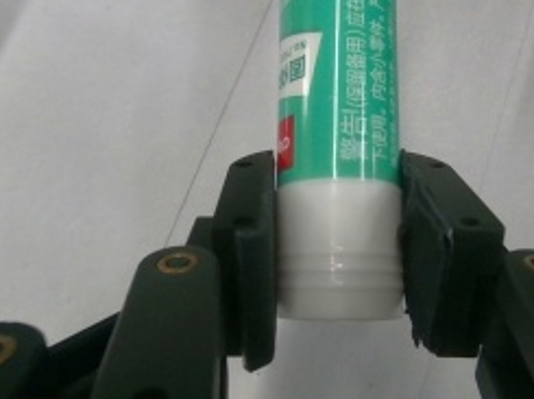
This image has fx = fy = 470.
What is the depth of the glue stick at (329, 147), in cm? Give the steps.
Physical size ≈ 2.2 cm
Opposite edges: (278, 149), (398, 146)
Size in pixels = √((398 − 278)² + (149 − 146)²) = 120 px
Distance from the camera = focal length × physical size / size in pixels = 470 × 2.2 / 120 = 8.6 cm
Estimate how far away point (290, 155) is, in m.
0.086
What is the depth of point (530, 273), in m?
0.071
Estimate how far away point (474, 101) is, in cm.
16.8
